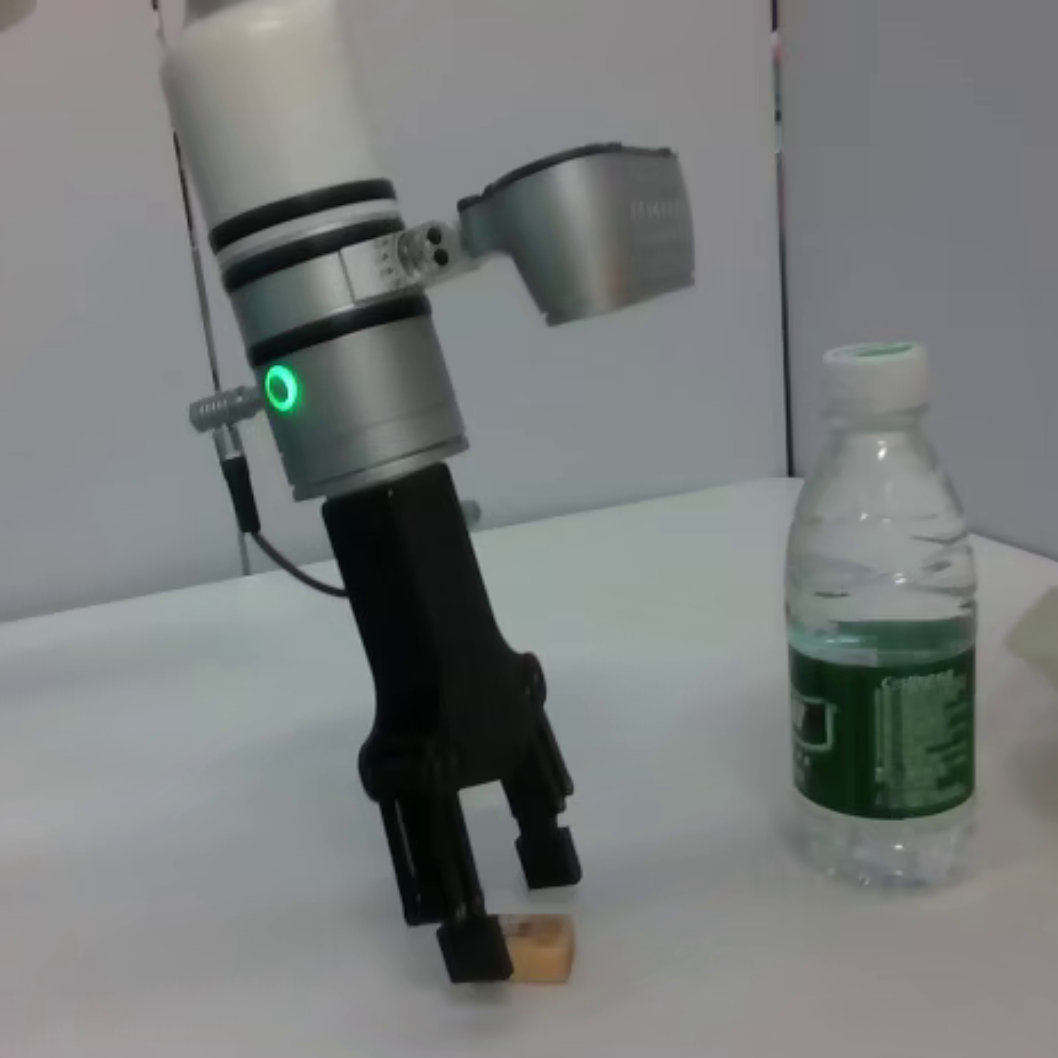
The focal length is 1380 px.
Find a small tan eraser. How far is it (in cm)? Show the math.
Pixel: (542, 947)
Endpoints: (538, 915), (538, 983)
Apparent size = 983 - 915 = 68 px
Real size ≈ 2.1 cm
Distance = focal length · real size / apparent size = 1380 · 2.1 / 68 = 42.6 cm
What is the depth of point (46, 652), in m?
0.81
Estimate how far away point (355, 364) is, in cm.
38.7
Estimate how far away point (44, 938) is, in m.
0.50
